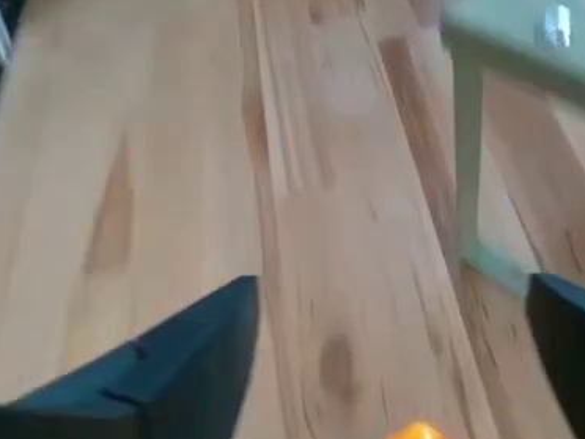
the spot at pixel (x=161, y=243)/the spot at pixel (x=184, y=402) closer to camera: the spot at pixel (x=184, y=402)
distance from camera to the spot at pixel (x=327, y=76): 35.8 cm
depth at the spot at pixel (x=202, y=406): 7.2 cm
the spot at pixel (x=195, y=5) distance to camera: 45.0 cm
